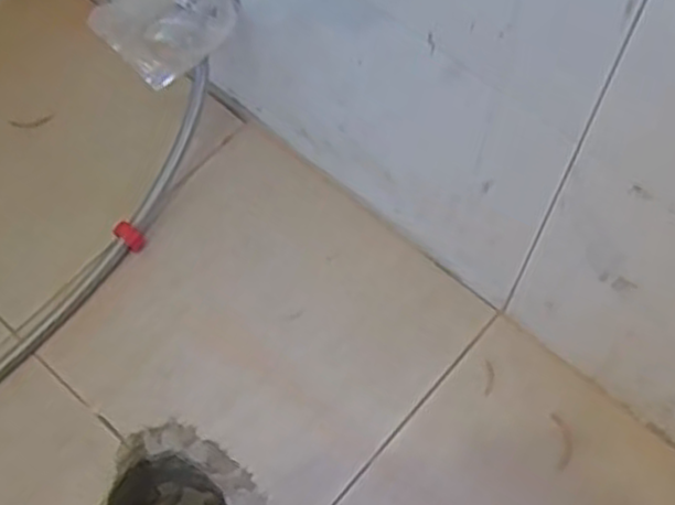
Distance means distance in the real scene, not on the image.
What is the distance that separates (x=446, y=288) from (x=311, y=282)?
0.118 m

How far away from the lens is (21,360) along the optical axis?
0.712m

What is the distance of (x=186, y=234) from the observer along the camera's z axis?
763mm

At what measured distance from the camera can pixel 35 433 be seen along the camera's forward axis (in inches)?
26.94

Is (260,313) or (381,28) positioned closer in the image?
(381,28)

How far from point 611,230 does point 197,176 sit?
40.2cm

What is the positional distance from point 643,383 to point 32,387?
1.584ft

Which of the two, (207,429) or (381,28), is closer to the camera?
(381,28)

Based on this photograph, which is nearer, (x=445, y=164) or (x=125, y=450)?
(x=445, y=164)

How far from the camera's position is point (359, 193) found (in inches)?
29.13

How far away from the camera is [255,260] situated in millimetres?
761

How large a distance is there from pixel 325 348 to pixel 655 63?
1.321ft

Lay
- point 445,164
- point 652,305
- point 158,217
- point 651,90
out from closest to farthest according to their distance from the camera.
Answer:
point 651,90 → point 652,305 → point 445,164 → point 158,217

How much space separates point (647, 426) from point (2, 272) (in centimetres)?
65.4

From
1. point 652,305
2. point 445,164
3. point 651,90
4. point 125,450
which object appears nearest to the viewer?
point 651,90

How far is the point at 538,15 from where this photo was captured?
55.5 cm

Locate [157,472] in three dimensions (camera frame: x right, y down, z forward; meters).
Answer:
(-0.148, 0.181, 0.703)

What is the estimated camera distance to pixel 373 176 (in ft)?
2.285

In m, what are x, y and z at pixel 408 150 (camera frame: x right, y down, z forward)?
(0.053, -0.076, 0.635)

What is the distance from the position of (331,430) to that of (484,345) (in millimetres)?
146

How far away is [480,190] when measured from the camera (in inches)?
23.33

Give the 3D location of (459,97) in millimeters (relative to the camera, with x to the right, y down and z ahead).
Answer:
(78, -99, 541)

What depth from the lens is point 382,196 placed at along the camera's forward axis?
28.17 inches
